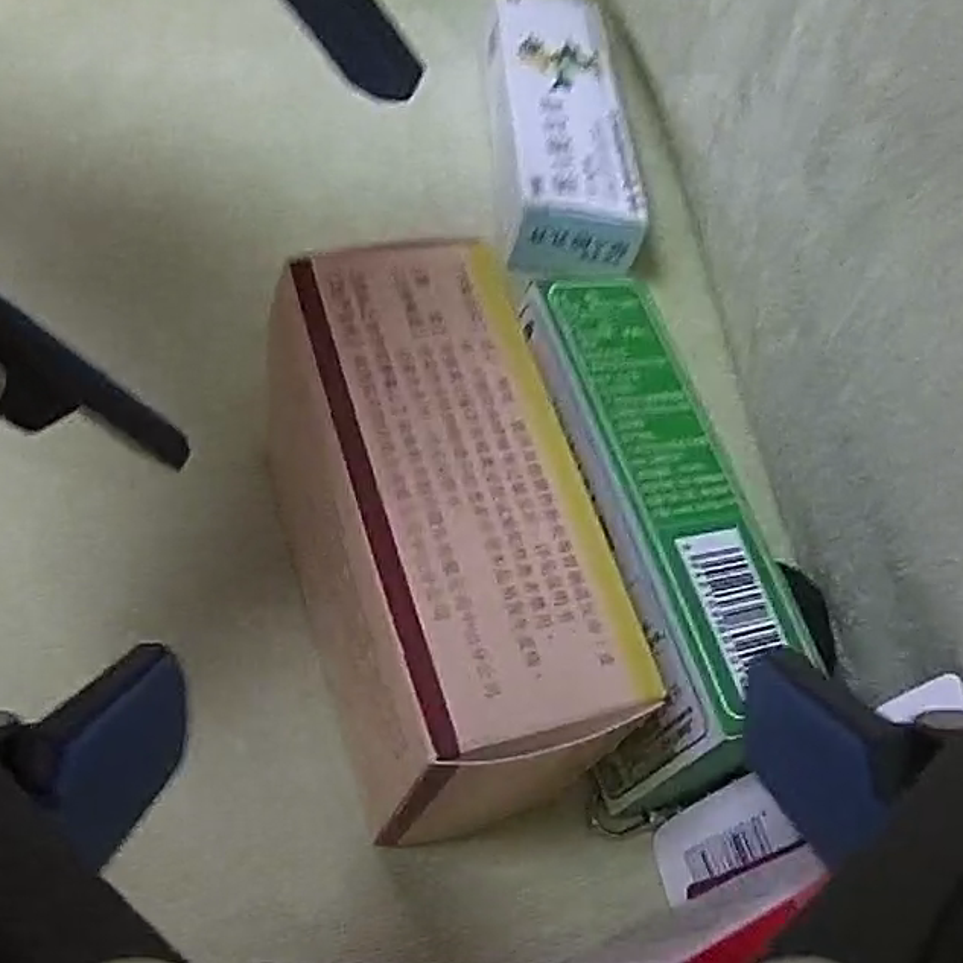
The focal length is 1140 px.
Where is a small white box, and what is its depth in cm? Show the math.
Position in the image: (566, 137)
Edges: (493, 143), (627, 126)
Size in the image = √((627 - 493)² + (143 - 126)²) = 135 px
Real size ≈ 4.4 cm
Distance from the camera = focal length × real size / size in the image = 1140 × 4.4 / 135 = 37.2 cm
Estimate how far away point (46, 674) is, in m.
0.246
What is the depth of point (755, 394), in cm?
30.0
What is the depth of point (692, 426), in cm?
25.7
